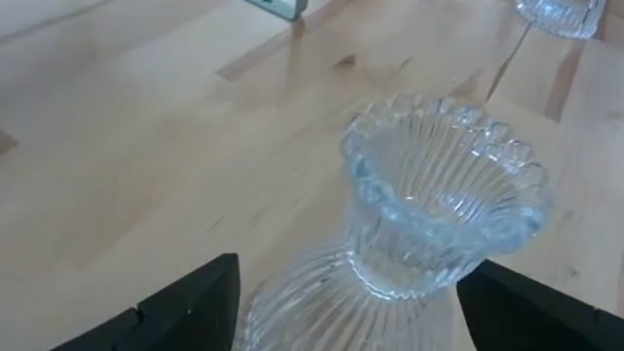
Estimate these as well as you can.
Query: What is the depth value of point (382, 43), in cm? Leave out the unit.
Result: 29.1
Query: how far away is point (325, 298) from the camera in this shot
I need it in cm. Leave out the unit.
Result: 15.1
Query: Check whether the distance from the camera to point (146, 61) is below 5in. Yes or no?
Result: no
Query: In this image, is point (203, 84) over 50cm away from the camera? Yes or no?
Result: no
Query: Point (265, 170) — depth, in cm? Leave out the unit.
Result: 19.2
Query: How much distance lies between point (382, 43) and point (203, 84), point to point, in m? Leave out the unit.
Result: 0.129
